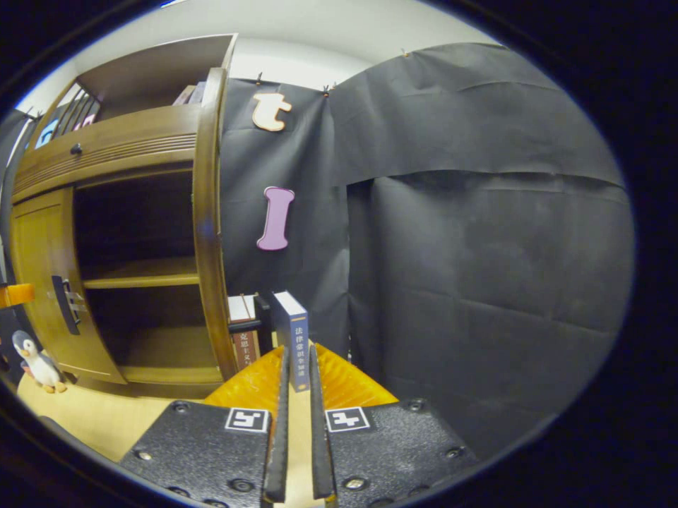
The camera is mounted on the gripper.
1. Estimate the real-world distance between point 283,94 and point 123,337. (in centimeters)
Close to 151.4 cm.
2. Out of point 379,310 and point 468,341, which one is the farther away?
My answer is point 379,310.
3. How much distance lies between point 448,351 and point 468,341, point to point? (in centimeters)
~9.0 cm
